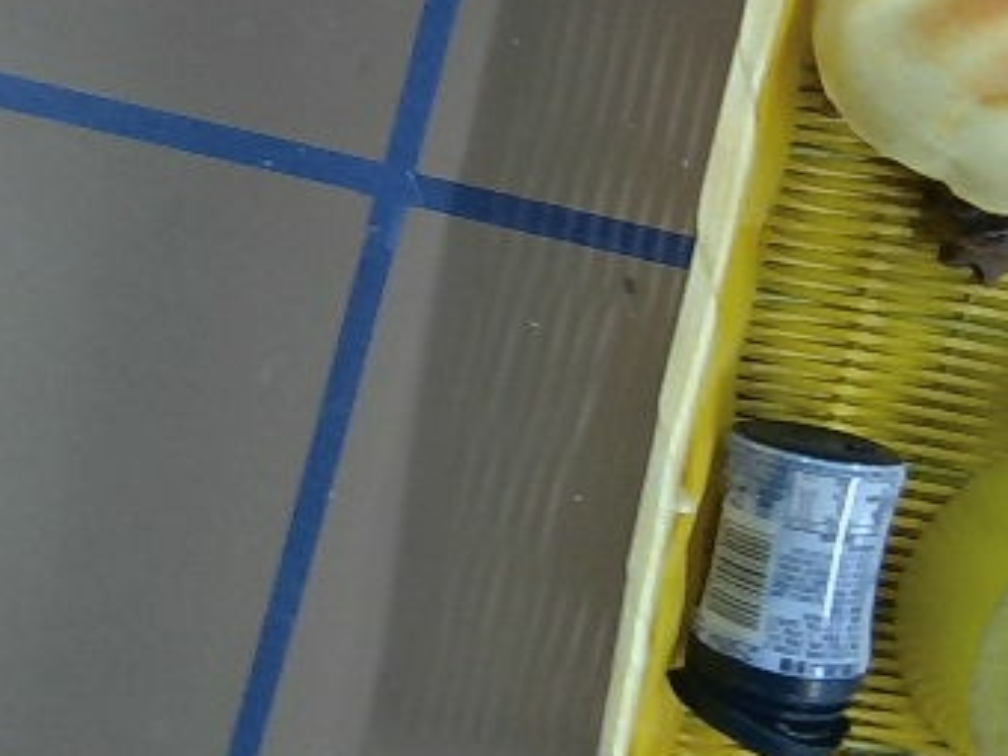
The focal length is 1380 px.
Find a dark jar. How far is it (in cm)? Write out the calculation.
Location: (790, 576)
Edge pixels: (750, 749), (830, 430)
Apparent span = sqrt((830 - 750)^2 + (749 - 430)^2) = 329 px
Physical span: about 9.0 cm
Depth = focal length * physical span / apparent span = 1380 * 9.0 / 329 = 37.8 cm
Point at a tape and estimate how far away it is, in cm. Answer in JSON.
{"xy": [982, 618], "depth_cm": 37.8}
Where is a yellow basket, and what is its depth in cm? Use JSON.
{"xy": [701, 469], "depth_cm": 37.1}
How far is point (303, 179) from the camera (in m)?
0.401
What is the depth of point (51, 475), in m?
0.419
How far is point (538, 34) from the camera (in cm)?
39.2
